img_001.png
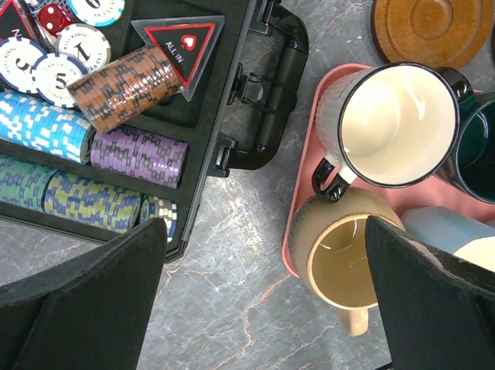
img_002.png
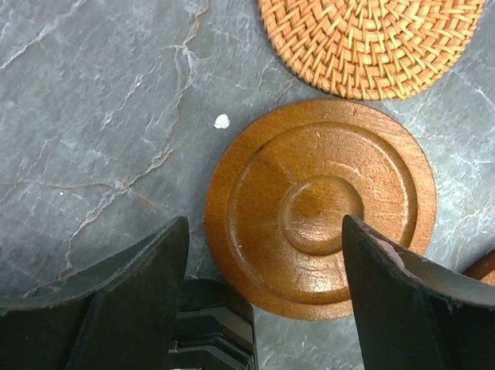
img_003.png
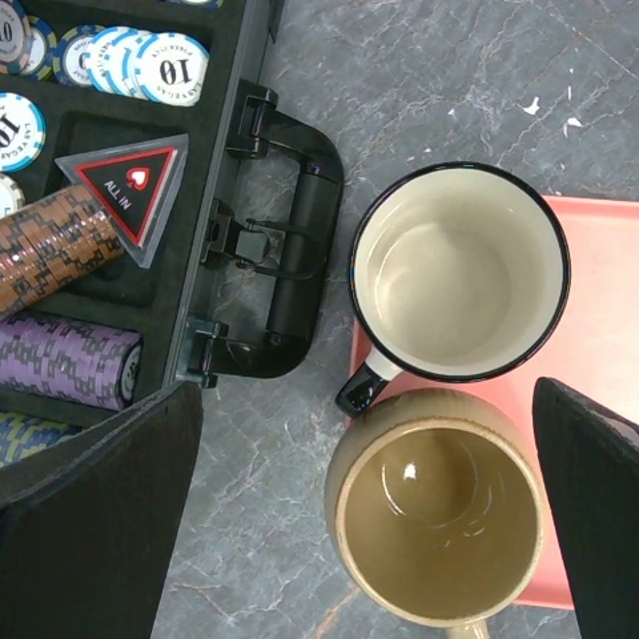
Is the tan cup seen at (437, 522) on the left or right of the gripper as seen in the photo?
Right
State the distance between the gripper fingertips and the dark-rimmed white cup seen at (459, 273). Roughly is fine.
About 178 mm
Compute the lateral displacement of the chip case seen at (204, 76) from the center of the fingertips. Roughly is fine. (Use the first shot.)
Left: 48 mm
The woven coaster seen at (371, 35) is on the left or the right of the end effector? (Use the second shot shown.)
Right
